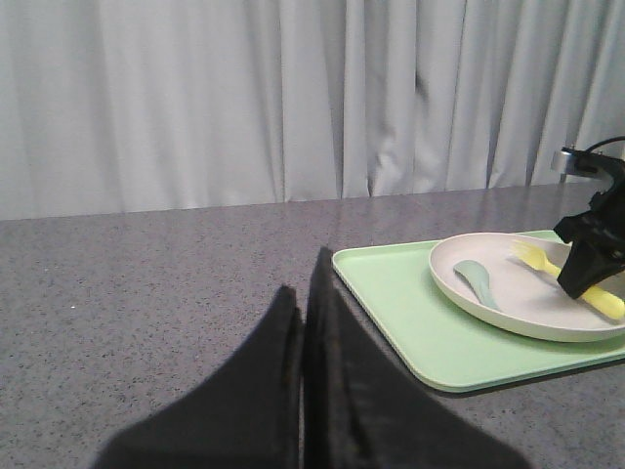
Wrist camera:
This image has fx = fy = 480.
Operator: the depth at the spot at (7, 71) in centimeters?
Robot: Roughly 65.1 cm
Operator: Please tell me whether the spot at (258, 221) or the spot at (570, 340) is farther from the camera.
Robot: The spot at (258, 221)
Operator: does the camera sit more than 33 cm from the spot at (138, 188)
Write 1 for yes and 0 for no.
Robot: 1
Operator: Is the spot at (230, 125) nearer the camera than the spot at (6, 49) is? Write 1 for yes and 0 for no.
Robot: 0
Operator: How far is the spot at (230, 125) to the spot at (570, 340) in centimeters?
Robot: Roughly 55.7 cm
